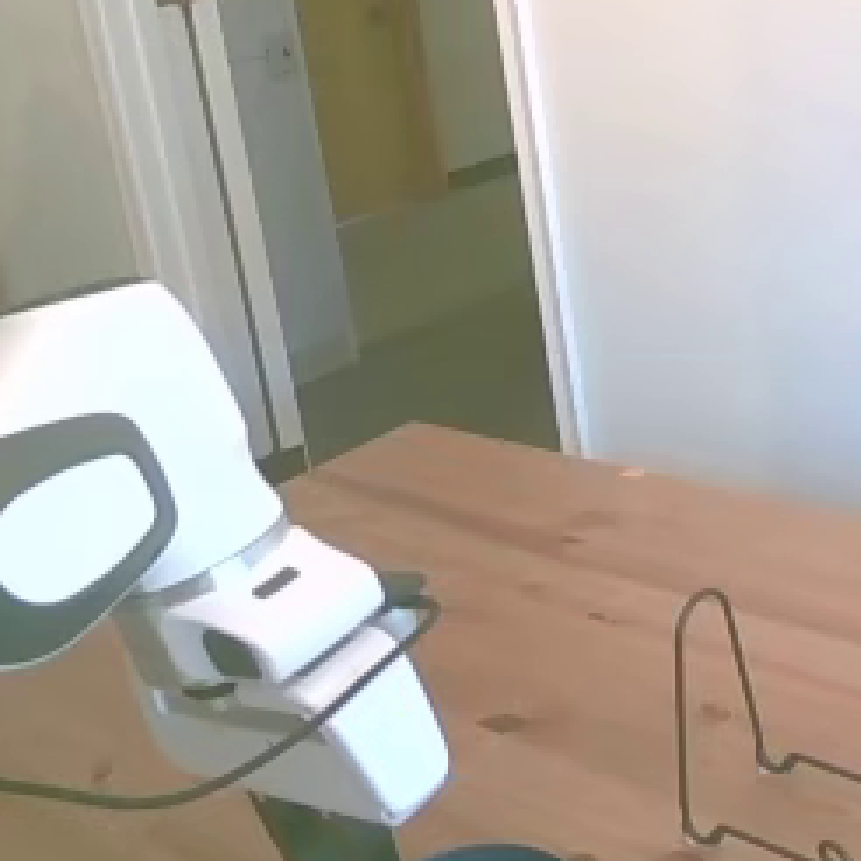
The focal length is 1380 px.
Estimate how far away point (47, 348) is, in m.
0.56
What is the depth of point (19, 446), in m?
0.52
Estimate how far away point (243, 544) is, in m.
0.60
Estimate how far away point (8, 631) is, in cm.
50.7
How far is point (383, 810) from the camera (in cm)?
58.0
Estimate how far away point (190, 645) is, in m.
0.59
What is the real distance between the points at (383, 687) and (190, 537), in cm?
10.4
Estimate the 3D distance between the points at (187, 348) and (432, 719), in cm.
19.3
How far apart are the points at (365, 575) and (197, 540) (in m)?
0.07
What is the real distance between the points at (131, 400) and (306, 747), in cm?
17.1
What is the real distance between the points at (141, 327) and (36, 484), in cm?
9.1
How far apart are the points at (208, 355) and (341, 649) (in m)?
0.14
